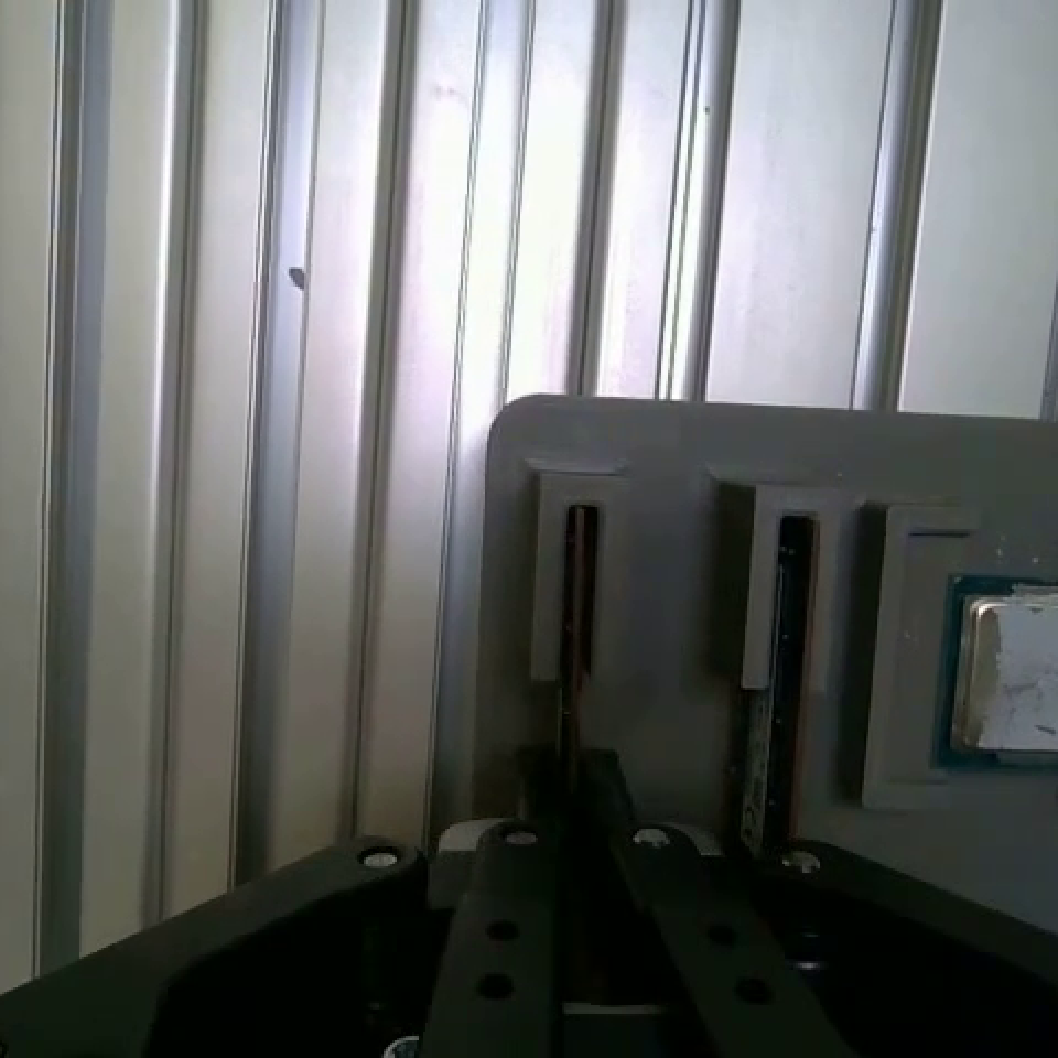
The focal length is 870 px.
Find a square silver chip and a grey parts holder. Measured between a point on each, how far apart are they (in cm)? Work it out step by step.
Square silver chip: at (1043, 651), depth ≈ 15.7 cm
Grey parts holder: at (911, 501), depth ≈ 16.3 cm
Difference across the image ≈ 3.5 cm
Depth difference = 16.3 − 15.7 = 0.6 cm
Total distance = √(difference across the image² + depth difference²) = √(3.5² + 0.6²) = 3.6 cm
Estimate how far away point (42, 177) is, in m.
0.165
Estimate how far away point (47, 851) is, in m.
0.179
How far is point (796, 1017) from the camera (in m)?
0.072
